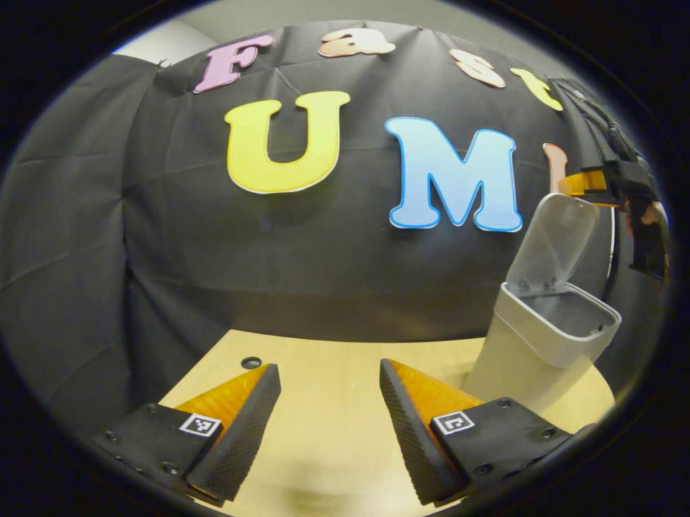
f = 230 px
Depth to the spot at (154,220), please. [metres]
0.56 metres.

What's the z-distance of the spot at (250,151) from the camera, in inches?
20 inches.

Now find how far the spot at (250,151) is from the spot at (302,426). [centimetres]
73 centimetres.

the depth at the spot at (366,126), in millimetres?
475 millimetres.

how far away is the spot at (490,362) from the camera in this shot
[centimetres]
32 centimetres.

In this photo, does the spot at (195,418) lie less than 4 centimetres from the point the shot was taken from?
Nope.

